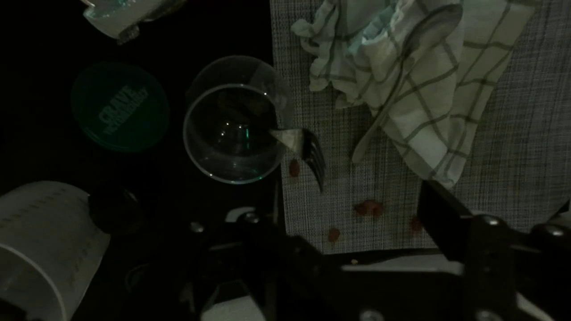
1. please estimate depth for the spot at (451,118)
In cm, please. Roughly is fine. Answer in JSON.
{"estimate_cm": 34}
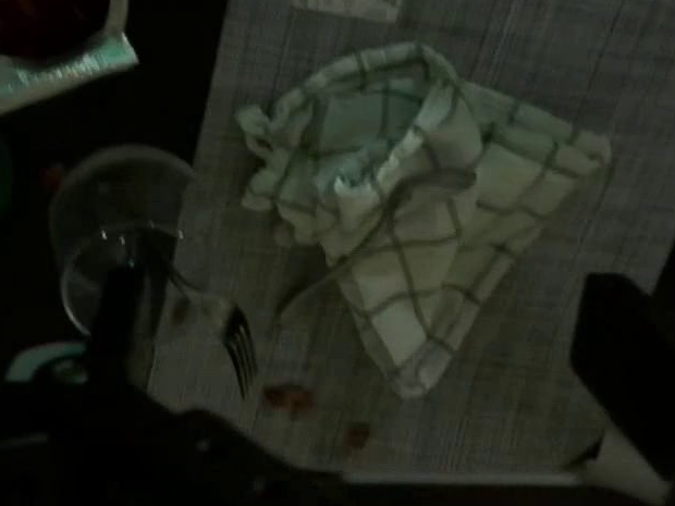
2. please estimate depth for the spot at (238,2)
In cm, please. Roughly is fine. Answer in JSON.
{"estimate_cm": 42}
